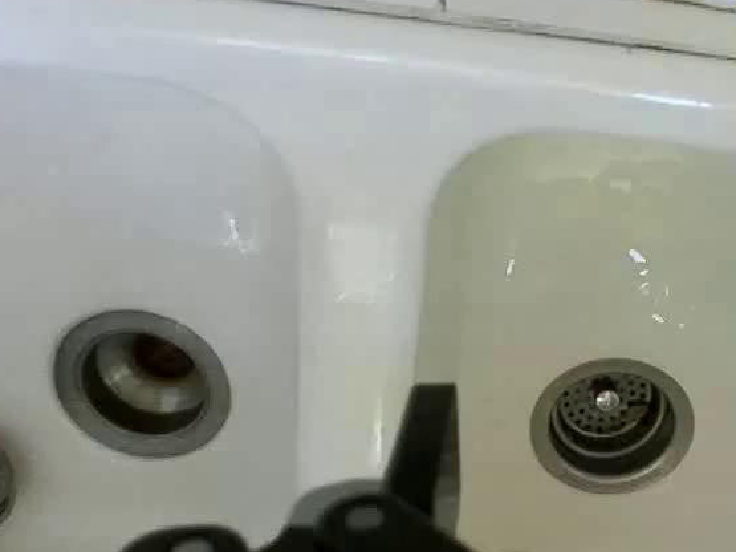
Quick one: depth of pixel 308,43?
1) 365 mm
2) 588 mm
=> 1
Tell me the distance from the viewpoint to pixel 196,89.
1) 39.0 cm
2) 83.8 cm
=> 1
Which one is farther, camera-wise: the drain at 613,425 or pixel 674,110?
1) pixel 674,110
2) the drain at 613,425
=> 2
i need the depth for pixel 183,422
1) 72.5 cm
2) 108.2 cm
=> 1
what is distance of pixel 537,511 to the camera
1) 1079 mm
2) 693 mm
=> 2
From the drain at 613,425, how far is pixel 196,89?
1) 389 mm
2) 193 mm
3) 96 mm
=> 1
